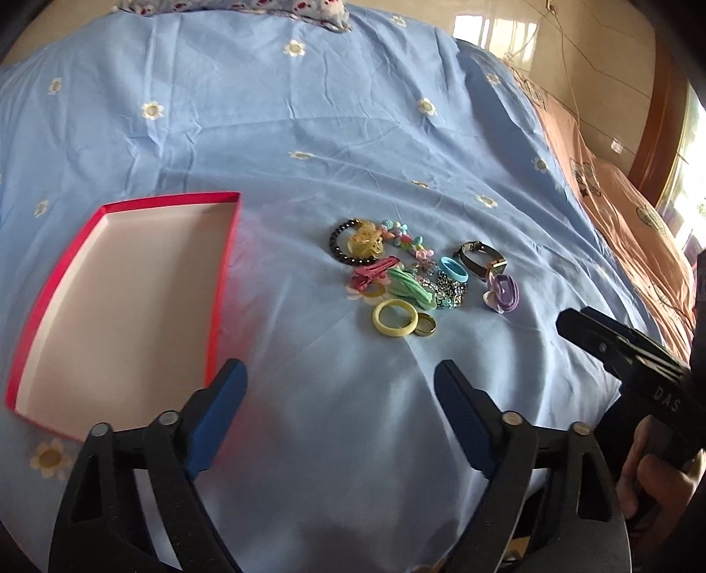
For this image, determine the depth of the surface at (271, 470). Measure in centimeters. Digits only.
13

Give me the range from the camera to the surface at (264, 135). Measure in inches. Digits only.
18

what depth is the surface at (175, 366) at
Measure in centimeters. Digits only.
17

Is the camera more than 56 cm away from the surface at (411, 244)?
no

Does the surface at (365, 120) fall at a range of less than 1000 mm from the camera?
yes

